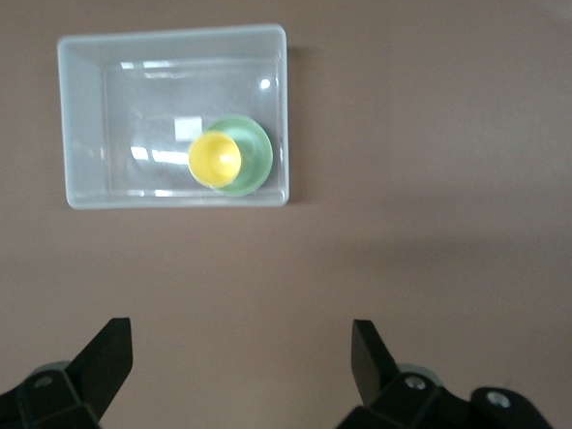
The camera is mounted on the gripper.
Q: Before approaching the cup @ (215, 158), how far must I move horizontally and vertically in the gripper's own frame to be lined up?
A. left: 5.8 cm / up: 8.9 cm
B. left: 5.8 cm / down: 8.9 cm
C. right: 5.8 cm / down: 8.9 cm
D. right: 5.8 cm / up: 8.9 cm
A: A
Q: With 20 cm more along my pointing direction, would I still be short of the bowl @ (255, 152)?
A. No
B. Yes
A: B
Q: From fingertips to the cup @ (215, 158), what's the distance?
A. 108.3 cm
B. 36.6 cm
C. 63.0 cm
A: B
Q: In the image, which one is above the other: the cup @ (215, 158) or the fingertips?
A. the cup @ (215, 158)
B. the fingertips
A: A
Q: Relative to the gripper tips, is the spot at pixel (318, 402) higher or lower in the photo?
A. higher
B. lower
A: B
